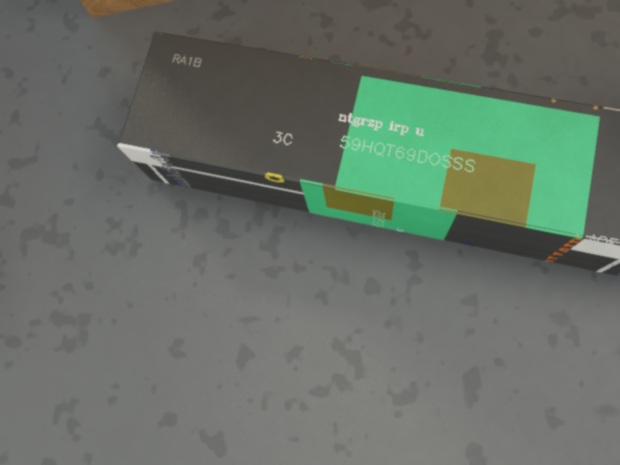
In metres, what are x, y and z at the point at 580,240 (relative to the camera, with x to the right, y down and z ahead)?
(0.082, 0.002, 0.187)

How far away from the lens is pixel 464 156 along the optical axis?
0.194 metres

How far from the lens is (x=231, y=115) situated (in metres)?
0.204

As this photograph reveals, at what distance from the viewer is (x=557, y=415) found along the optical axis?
8.09 inches

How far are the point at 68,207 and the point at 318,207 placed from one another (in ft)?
0.322

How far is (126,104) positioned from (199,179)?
5.4 centimetres

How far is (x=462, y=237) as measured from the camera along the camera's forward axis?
0.702 feet

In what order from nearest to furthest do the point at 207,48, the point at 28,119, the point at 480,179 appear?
1. the point at 480,179
2. the point at 207,48
3. the point at 28,119

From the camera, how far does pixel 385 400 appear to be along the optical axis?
211 mm

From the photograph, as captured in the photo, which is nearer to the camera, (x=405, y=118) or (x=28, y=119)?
(x=405, y=118)

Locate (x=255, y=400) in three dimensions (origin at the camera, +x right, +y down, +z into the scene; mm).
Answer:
(-19, 58, 215)

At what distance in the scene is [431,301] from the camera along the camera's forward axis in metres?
0.218

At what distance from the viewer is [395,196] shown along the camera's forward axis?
0.192m

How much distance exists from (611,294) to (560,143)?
60 mm

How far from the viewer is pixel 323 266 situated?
0.225 m

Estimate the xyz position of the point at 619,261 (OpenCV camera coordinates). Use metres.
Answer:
(0.098, 0.009, 0.197)

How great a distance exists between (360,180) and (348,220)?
0.035 meters

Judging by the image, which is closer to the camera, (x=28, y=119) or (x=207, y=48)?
(x=207, y=48)

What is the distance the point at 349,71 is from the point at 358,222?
5.4 centimetres

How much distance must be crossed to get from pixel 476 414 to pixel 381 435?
0.033 meters

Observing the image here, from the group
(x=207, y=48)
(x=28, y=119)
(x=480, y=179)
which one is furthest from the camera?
(x=28, y=119)

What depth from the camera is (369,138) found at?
7.79 inches
